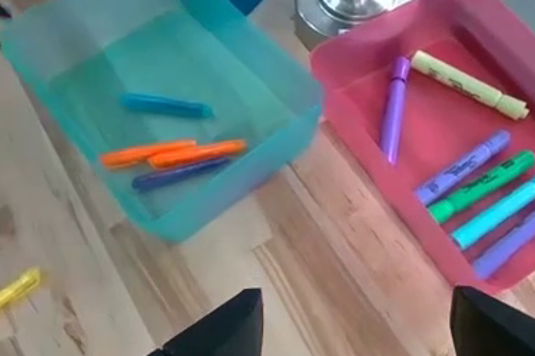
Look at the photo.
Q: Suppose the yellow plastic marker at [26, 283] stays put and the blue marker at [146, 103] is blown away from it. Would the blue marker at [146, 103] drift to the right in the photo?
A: Yes.
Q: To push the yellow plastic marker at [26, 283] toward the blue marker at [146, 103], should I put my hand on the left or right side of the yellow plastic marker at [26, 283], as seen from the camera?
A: Left.
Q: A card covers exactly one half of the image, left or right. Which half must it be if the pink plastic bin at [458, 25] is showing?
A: Left.
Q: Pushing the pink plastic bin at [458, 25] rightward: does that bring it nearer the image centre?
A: No.
